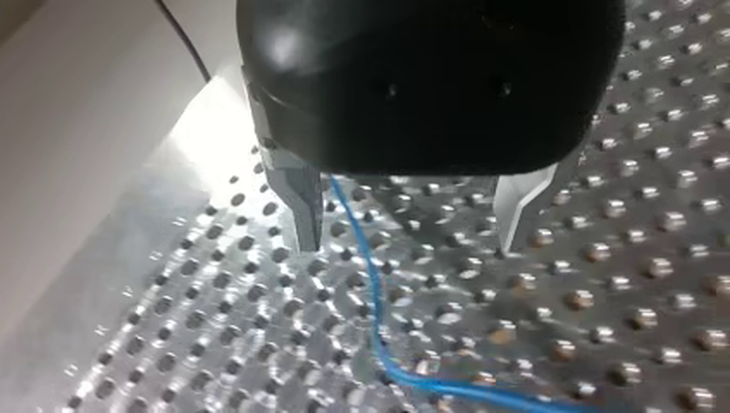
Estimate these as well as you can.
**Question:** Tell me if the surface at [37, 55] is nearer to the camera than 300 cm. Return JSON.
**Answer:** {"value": true}

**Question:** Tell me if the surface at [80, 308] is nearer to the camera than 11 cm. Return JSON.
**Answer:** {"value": false}

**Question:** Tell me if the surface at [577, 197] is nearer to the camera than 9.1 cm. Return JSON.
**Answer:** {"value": false}

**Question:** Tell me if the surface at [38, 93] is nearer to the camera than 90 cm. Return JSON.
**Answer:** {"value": false}

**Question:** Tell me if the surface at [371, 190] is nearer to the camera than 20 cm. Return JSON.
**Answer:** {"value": false}

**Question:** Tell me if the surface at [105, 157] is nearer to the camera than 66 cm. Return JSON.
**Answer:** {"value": false}

